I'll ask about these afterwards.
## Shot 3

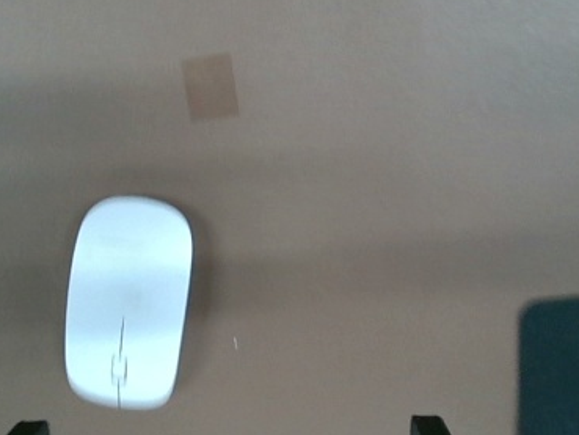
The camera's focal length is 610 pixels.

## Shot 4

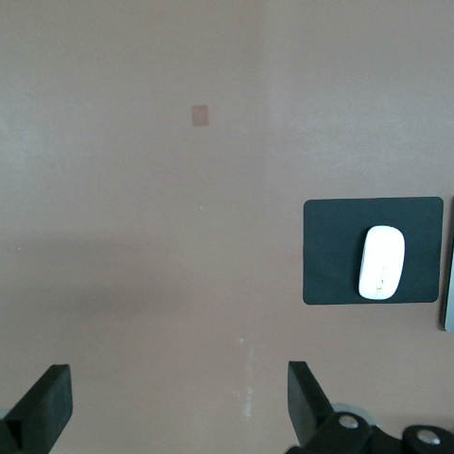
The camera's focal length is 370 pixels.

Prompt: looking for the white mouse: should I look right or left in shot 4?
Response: right

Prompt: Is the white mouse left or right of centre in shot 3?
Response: left

